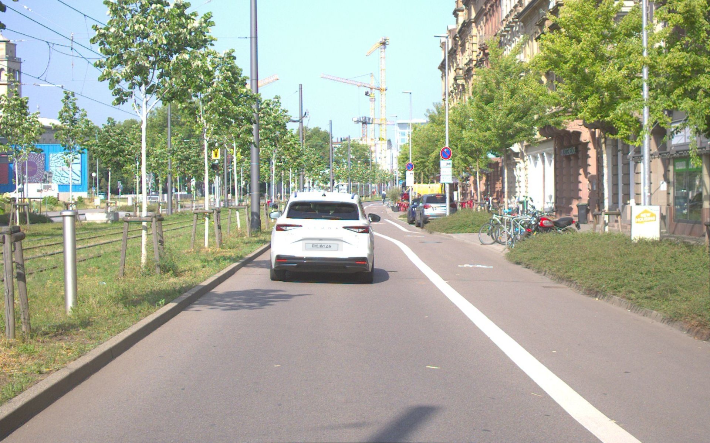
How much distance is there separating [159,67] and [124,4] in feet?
3.97

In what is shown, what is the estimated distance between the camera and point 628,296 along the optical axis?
1915 centimetres

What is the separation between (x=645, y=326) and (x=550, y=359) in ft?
13.1

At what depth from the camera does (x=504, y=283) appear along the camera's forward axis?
22.7 meters

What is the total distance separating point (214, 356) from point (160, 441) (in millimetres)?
4096

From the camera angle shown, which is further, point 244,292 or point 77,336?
point 244,292

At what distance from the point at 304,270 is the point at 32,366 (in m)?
12.0

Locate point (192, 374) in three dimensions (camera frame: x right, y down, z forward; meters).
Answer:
(-1.34, 1.31, 10.59)

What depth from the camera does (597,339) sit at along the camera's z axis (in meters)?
14.0

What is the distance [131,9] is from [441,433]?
48.8ft

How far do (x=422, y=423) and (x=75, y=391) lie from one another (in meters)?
2.77

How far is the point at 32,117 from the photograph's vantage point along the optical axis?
52.0m

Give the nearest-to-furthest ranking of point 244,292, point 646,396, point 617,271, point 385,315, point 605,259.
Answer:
point 646,396, point 385,315, point 244,292, point 617,271, point 605,259

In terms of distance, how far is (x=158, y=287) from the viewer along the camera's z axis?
1875 centimetres

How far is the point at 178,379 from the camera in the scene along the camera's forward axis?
33.8 feet

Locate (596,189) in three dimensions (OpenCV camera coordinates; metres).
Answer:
(11.28, -1.27, 58.72)

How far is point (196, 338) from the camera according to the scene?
515 inches

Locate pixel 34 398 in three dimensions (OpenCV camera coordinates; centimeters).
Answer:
(-215, 123, 858)

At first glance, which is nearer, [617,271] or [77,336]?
[77,336]

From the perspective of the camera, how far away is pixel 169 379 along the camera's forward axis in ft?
33.6

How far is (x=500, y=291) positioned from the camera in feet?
68.4

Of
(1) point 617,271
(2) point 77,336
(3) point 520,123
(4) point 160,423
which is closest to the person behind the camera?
(4) point 160,423

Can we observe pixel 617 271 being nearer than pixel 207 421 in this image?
No
